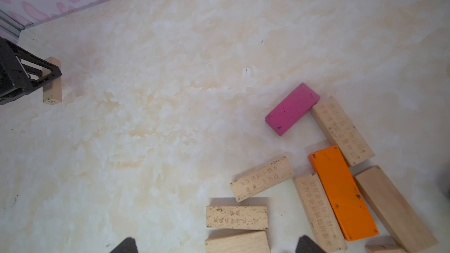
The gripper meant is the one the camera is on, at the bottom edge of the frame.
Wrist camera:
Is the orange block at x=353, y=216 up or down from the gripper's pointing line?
down
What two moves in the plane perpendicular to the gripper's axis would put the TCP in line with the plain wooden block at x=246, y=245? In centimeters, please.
right: 3.7 centimeters and down: 9.1 centimeters
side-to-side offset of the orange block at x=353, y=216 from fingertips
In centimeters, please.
right: 14.2 centimeters
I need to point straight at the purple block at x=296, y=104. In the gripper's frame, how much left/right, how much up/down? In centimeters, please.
right: 10.0 centimeters and up: 4.2 centimeters
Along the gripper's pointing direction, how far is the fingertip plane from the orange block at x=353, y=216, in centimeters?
6.4 centimeters
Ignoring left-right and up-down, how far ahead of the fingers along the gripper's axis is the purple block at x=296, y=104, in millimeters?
147 millimeters
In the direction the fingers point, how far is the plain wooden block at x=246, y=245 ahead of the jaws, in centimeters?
6.7 centimeters
